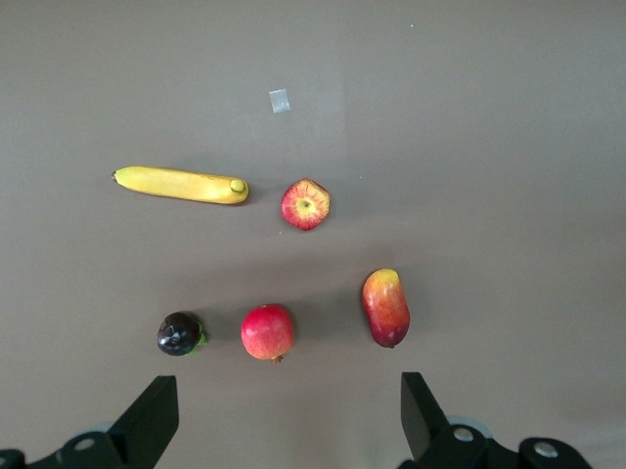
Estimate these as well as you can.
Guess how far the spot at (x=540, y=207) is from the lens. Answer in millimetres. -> 589 millimetres
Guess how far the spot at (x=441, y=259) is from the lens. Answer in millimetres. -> 596 millimetres
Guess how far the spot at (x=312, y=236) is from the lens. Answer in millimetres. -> 579 millimetres
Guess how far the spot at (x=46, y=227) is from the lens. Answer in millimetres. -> 554 millimetres
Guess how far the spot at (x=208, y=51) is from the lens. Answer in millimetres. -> 524 millimetres
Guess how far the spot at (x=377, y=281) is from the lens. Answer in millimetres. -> 559 millimetres
